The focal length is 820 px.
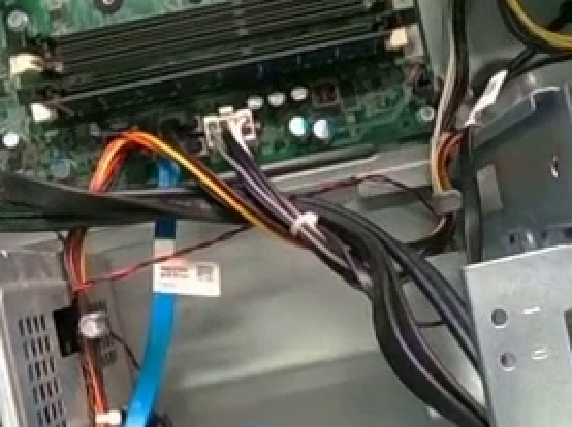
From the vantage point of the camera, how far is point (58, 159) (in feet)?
1.092

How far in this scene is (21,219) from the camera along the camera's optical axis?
0.901 ft

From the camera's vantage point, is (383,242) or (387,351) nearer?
(387,351)

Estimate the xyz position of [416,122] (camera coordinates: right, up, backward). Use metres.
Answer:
(0.053, 0.037, -0.336)

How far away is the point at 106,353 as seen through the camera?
290 millimetres

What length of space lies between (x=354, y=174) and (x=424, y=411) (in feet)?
0.346

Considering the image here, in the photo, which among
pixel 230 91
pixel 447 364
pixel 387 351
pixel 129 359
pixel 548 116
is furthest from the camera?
pixel 230 91

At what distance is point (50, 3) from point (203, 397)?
17.7 cm

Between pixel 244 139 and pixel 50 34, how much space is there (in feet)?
0.334

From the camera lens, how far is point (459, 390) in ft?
0.731

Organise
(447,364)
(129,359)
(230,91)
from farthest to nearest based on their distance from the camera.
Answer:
(230,91) → (129,359) → (447,364)

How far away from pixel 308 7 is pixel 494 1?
78mm

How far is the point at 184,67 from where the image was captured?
12.90 inches

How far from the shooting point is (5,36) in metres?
0.339

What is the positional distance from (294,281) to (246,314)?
0.98 inches

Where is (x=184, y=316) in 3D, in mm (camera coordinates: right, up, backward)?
(-43, -45, -351)

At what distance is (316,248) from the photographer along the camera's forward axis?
27.3 centimetres

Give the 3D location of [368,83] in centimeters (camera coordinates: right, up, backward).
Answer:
(3.4, 5.3, -33.7)

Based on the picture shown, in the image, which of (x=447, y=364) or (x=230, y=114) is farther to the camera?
(x=230, y=114)

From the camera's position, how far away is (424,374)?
0.737 feet

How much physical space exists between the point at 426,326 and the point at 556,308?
0.079 meters

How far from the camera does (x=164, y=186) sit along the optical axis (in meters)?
0.297

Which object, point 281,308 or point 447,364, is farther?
point 281,308
